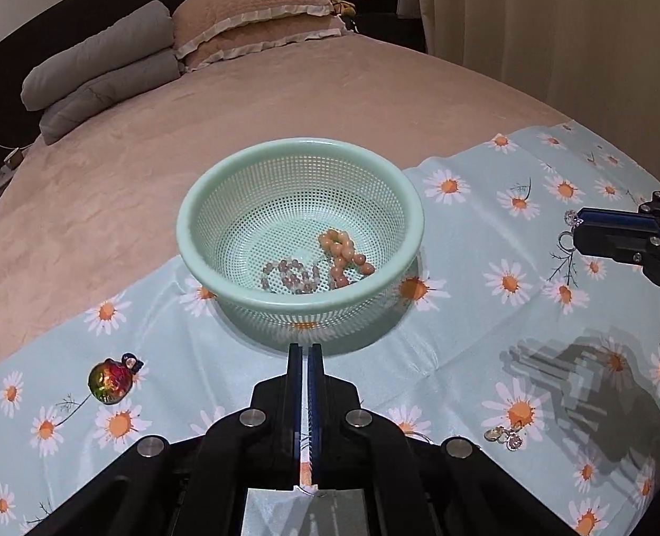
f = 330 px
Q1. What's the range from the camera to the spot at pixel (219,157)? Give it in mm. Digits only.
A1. 474

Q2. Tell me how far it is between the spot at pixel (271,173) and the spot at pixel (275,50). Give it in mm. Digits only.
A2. 987

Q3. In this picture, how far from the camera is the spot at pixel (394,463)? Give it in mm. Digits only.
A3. 61

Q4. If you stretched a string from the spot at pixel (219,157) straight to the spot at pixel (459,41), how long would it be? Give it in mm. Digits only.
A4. 1397

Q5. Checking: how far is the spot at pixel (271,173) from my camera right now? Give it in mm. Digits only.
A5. 338

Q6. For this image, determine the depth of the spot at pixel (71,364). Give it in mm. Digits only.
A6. 254

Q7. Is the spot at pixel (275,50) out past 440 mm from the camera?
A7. yep

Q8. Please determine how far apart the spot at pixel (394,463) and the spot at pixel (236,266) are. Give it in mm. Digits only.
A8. 278

